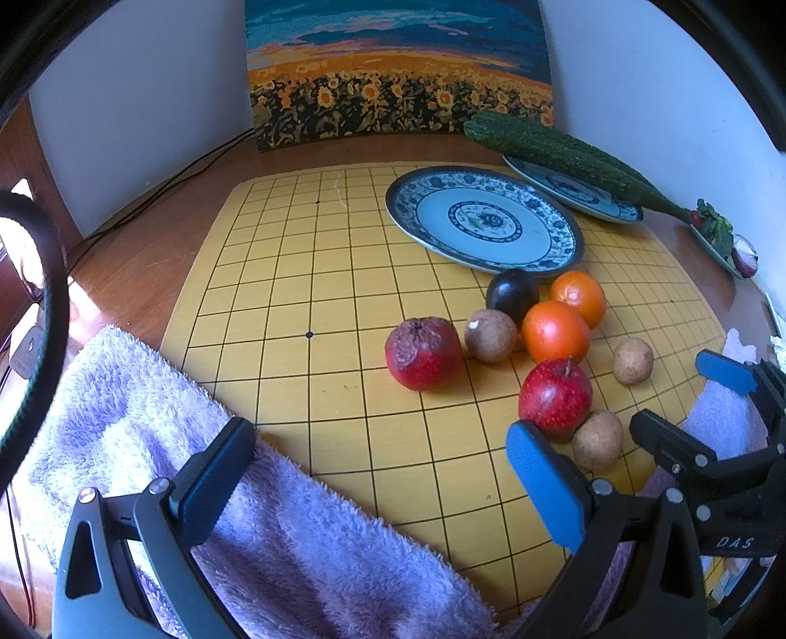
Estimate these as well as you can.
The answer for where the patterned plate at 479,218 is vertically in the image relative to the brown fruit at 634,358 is up.
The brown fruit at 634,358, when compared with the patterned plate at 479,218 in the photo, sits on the right.
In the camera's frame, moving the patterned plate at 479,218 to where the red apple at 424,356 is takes 5.7 centimeters to the left, 9.3 centimeters down and 9.4 centimeters back.
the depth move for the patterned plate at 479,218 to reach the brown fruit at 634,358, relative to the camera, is closer
